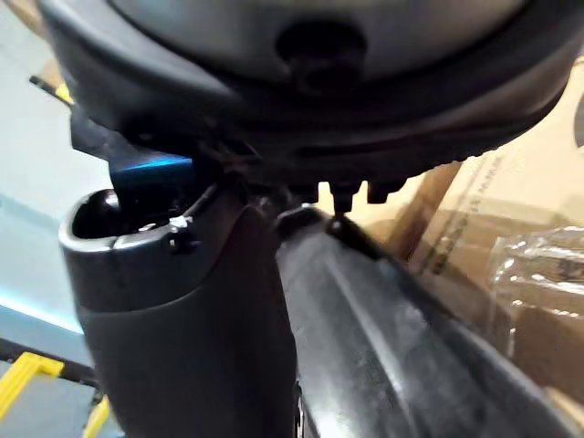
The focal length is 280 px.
Roughly how far is pixel <233, 158> from pixel <447, 318> in the actual scene? Tell me briefly.

About 11.0 cm.

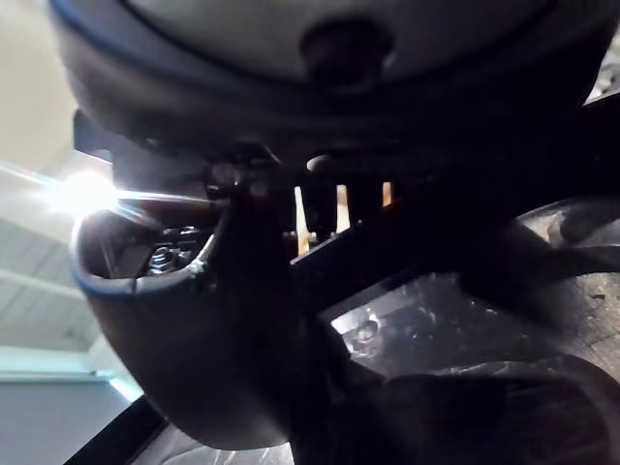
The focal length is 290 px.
Roughly how far is pixel <472, 449> from pixel <259, 143> in the actual scene? Tell me briefly.

About 8.3 cm.

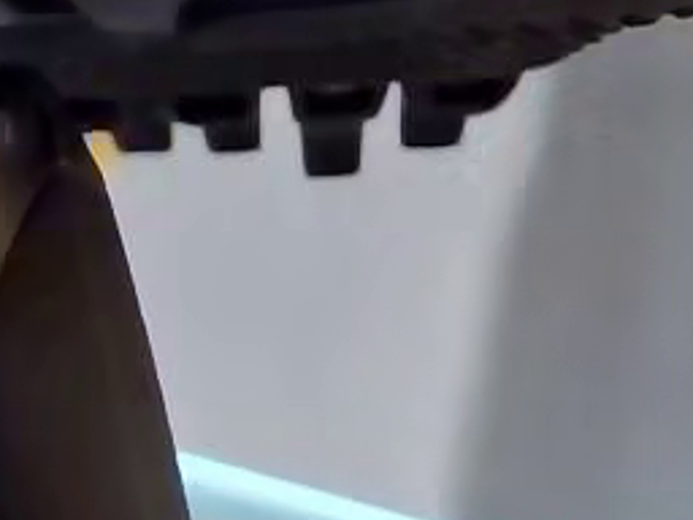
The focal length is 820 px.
Roughly how far is pixel <69, 218> from pixel <174, 14> in the actual scene? Tell me briefly.

About 2.1 cm.

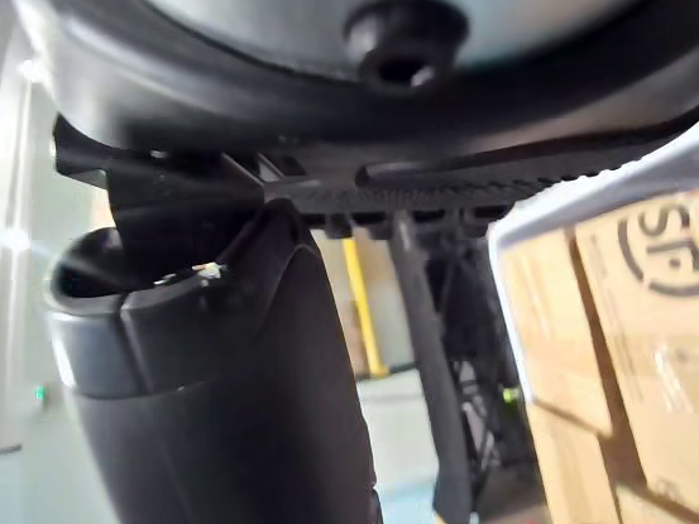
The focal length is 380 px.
Roughly how far is pixel <410, 140> from pixel <298, 376> in the actual scene? Tell me briefly.

About 4.3 cm.

